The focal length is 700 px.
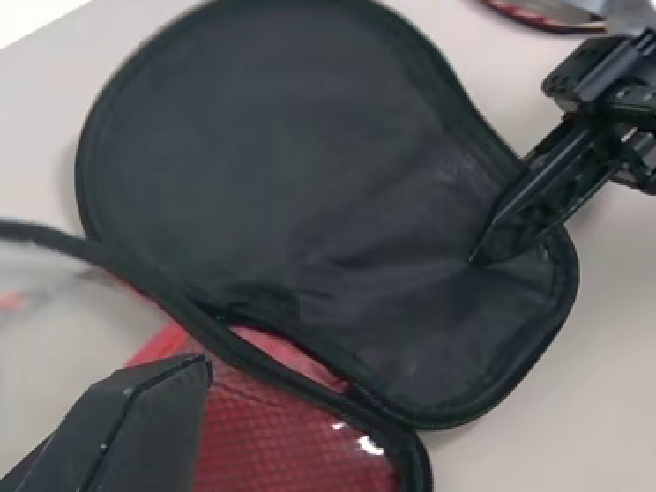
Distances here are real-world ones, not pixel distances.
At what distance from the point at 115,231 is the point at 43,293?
4.1cm

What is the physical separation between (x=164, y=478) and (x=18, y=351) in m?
0.227

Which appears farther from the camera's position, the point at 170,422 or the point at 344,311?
the point at 344,311

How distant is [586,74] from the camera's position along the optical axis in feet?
0.913

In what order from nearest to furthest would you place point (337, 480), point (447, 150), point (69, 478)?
point (69, 478), point (337, 480), point (447, 150)

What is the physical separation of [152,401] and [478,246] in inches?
9.66

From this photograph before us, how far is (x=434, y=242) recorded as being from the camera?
318 mm

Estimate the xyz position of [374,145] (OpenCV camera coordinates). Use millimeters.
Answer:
(24, -49, 354)

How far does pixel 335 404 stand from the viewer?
256 millimetres

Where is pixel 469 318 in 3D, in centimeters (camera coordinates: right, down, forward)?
(6.1, 3.1, 29.3)

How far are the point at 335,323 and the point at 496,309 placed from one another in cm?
7.0

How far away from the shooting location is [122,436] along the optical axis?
7.1 cm

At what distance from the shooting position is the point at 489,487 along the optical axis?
0.247 metres

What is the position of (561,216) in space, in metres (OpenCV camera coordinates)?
(0.100, -0.013, 0.295)

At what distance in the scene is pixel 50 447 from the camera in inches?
2.76

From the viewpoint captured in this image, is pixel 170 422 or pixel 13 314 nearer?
pixel 170 422

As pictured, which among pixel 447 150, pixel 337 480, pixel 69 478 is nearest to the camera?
pixel 69 478

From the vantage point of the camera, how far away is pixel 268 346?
0.275 metres

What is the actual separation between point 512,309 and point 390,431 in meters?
0.084

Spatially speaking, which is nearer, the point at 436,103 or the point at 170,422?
the point at 170,422

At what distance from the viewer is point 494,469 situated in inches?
9.93

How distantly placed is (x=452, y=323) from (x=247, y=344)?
0.086 metres

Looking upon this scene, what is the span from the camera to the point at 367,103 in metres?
0.373
